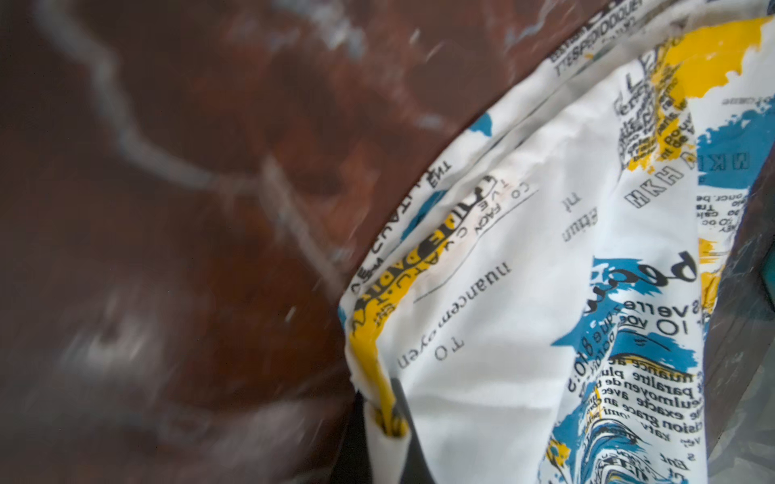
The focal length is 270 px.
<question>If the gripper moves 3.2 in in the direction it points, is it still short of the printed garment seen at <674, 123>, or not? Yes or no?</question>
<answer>No</answer>
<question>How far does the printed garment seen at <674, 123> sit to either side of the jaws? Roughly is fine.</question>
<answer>Roughly 5 in right.</answer>
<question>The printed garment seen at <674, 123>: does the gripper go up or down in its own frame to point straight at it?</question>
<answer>It's up in the gripper's frame.</answer>
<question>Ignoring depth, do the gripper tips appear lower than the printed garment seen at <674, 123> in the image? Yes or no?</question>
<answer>Yes.</answer>
